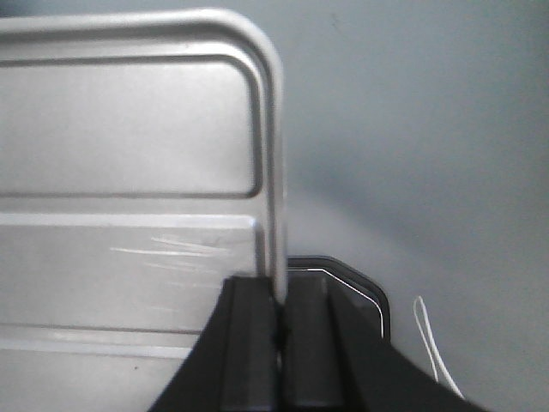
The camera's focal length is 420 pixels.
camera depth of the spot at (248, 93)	4.6 in
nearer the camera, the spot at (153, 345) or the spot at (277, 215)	the spot at (277, 215)
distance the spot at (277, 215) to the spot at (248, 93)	1.4 in
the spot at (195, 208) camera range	5.5 in
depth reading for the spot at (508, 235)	37.8 in
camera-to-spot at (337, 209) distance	33.4 in
